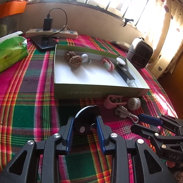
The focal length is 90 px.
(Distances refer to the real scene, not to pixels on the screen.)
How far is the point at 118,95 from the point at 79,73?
97 millimetres

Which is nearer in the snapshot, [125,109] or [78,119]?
[78,119]

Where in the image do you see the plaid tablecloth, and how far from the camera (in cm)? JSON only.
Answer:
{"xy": [20, 106], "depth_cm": 10.4}

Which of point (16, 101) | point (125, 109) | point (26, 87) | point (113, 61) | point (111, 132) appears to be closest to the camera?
point (111, 132)

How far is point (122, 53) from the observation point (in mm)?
445

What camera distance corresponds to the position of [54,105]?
128mm

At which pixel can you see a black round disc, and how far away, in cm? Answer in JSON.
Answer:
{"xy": [87, 121], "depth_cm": 10.7}

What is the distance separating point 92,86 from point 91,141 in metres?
0.08

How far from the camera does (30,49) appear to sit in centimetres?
20.4

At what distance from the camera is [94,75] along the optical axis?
209 mm

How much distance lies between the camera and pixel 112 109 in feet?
0.53

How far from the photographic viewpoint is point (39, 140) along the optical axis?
87 millimetres

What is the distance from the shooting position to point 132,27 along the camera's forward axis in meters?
0.50

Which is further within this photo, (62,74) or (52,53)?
(52,53)

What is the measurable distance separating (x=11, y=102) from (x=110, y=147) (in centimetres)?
15.5

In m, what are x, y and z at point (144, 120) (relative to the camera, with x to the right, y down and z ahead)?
(0.115, 0.059, 0.157)

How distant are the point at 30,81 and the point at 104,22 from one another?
0.57 metres

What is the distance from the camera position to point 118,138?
71 mm

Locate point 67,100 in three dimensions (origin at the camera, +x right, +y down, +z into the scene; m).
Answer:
(-0.040, 0.014, 0.142)
